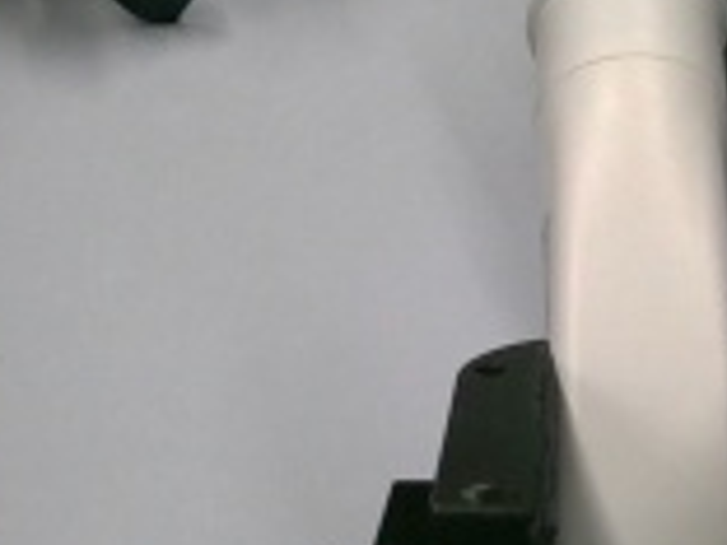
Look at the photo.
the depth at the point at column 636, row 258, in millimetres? The point at column 636, row 258 sits about 105 mm away.
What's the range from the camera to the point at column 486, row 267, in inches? The camera is 9.2 in from the point at column 486, row 267.
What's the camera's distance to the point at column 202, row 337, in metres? Looks like 0.234 m.
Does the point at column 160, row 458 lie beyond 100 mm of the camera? yes
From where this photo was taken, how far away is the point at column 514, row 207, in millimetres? About 245 mm.
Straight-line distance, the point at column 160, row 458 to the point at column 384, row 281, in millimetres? Approximately 62 mm.
